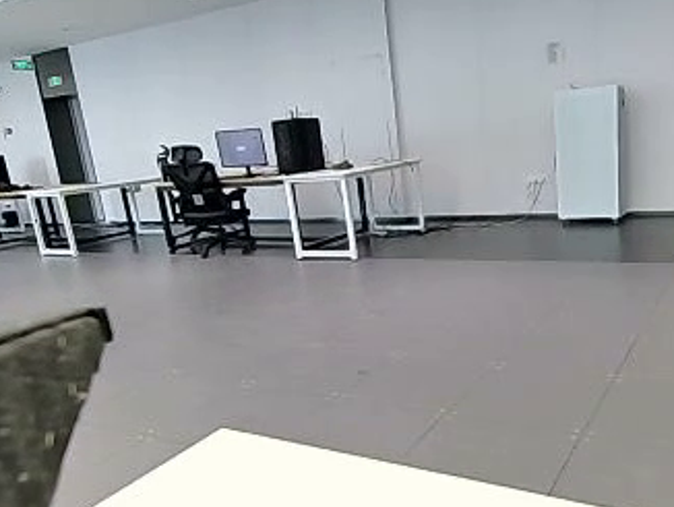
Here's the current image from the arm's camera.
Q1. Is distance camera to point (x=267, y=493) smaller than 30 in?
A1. yes

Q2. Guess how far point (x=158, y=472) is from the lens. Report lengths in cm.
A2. 61.9 cm

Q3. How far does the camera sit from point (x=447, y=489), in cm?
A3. 49.2 cm

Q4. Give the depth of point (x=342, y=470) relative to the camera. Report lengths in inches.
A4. 21.9 in

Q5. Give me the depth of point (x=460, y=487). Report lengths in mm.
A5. 491 mm

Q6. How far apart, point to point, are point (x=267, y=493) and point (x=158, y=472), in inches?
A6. 5.1 in

